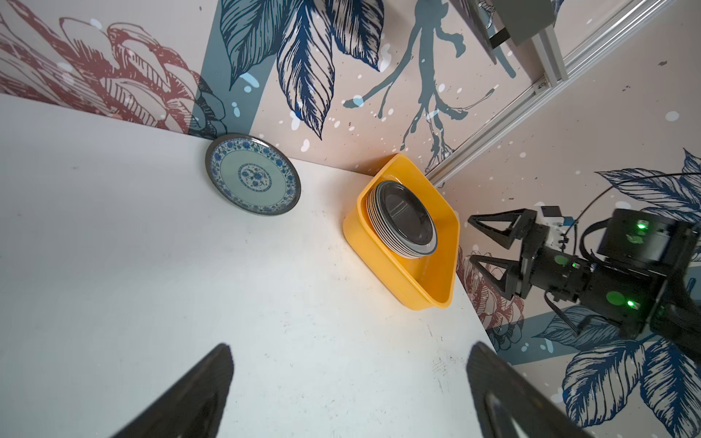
Where does the teal plate located at x=253, y=175 sit, left or right, with respect to the gripper?
Left

how far ahead along the gripper direction is the yellow bin located at x=402, y=281
Approximately 26.9 centimetres

From the fingertips, how far forward (along the gripper axis) is the teal plate located at x=253, y=175?
Approximately 32.8 centimetres

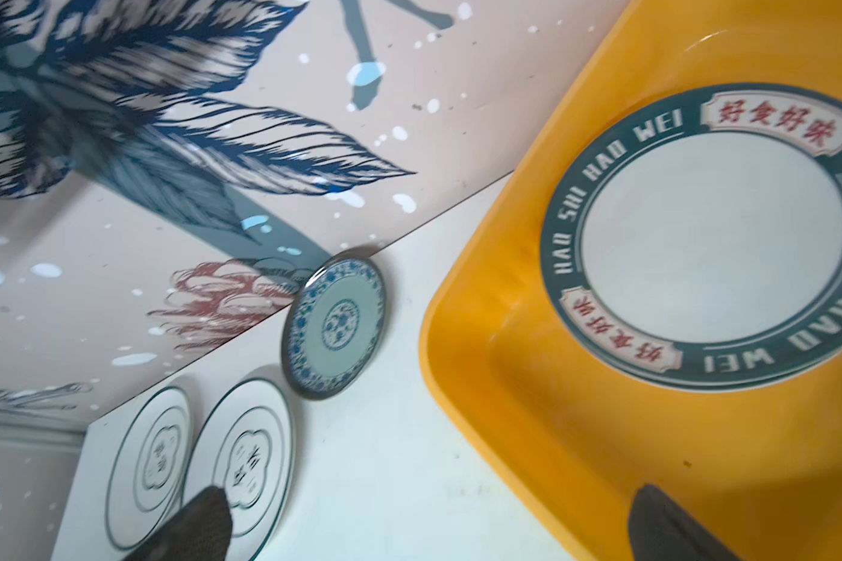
Where does the plate located at x=717, y=238 sit, left or right, with respect to the gripper?
Right

how far ahead along the gripper direction is the plate located at x=717, y=238
Approximately 15.0 centimetres

From the fingertips, how far forward (along the gripper axis) is the plastic bin located at x=542, y=450?
Approximately 12.3 centimetres

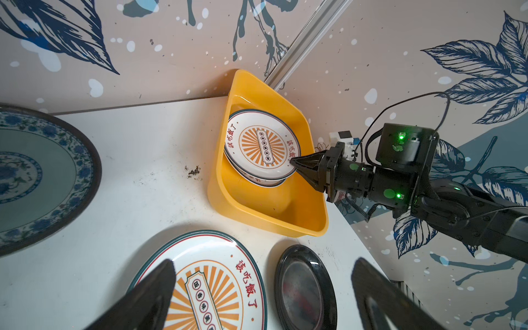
Where does the black plate located at x=302, y=288 sit, left or right, with respect to the gripper?
Right

how far ahead along the gripper direction is the black plate located at x=302, y=288
Approximately 14.0 centimetres

From the fingertips, how far forward (along the gripper axis) is the sunburst plate located at x=263, y=146?
Approximately 33.4 centimetres

